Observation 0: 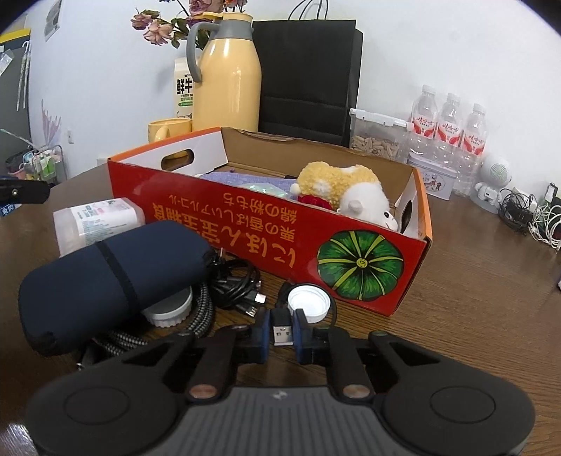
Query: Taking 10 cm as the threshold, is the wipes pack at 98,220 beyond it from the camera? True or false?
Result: True
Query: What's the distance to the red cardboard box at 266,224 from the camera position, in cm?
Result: 18.7 cm
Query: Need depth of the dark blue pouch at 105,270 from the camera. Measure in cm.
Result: 12.5 cm
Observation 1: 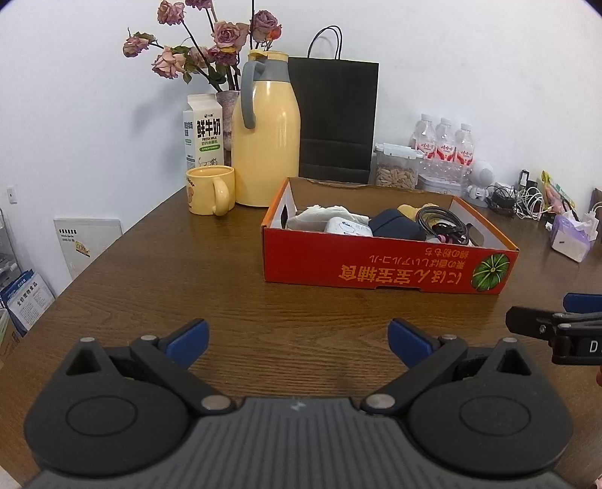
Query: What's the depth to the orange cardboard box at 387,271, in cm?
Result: 30.9 cm
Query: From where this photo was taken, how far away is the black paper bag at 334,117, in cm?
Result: 59.3 cm
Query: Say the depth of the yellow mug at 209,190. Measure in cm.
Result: 48.1 cm
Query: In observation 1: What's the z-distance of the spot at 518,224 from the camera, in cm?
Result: 59.6 cm
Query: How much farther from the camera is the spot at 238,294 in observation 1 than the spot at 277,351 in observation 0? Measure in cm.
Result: 15.2 cm
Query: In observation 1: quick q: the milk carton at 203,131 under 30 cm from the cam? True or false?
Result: False
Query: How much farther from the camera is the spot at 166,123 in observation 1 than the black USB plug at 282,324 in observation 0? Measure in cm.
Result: 59.2 cm
